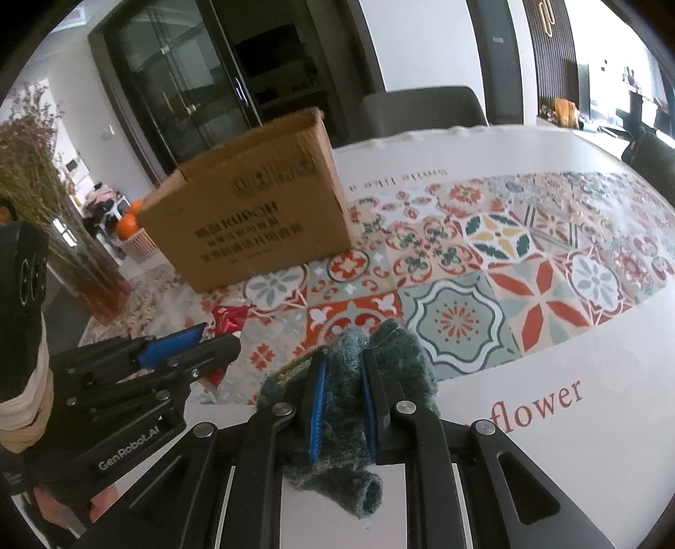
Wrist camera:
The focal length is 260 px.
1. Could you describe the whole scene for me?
A table with a white cover and a colourful patterned tile design stands in a room, with a cardboard box, some dried flowers and a few orange fruits on it. Black grippers reach in from the bottom and left, near a fuzzy green item and a small red packet. Behind the table are a dark chair, a glass-fronted cabinet and white walls.
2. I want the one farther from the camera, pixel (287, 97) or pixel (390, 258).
Pixel (287, 97).
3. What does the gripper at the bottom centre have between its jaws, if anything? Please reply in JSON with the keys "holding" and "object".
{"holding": true, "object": "fuzzy dark green cloth"}
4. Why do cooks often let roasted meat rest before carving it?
Resting lets the juices settle back through the meat, so less runs out when it is cut.
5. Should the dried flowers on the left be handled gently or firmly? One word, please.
Gently
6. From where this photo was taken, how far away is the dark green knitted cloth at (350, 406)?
10.0 centimeters.
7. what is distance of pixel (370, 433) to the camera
7.1 centimeters.
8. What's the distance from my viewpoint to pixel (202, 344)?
12.9 centimeters.
